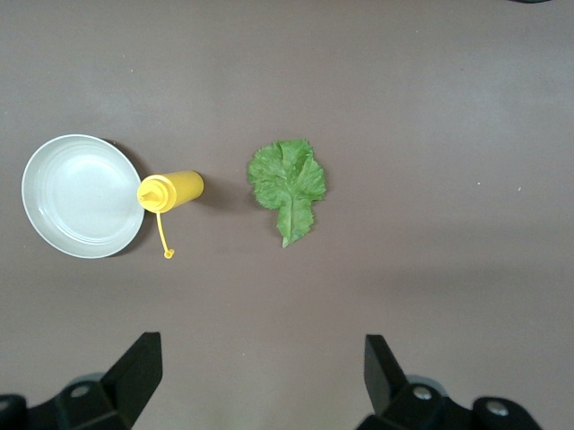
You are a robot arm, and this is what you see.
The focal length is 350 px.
open gripper how much for the green lettuce leaf near (285, 176)?
a. 0.108m
b. 0.219m

a. 0.108m

If I drew a straight line from the green lettuce leaf near (285, 176) to the yellow squeeze bottle near (162, 193), how long would it be?
a. 0.041m
b. 0.116m
c. 0.195m
d. 0.069m

c. 0.195m

Which lies at a shorter distance from the camera: the green lettuce leaf near (285, 176) or the yellow squeeze bottle near (162, 193)?
a. the yellow squeeze bottle
b. the green lettuce leaf

a. the yellow squeeze bottle

